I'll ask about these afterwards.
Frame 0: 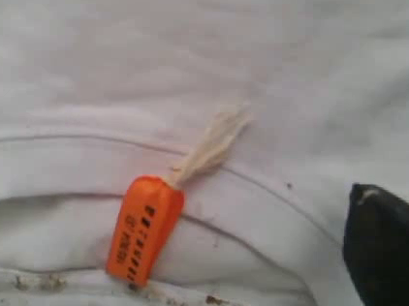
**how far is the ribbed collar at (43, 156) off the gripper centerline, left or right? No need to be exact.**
37 millimeters left

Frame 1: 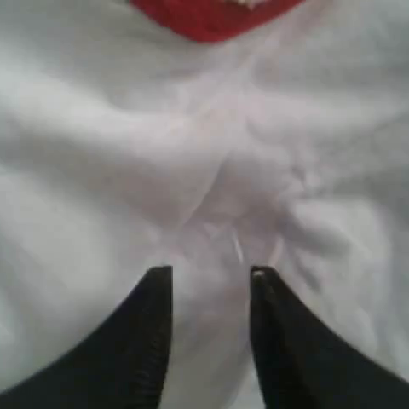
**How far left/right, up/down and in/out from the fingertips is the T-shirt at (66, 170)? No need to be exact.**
53 millimeters left, 24 millimeters up and 42 millimeters forward

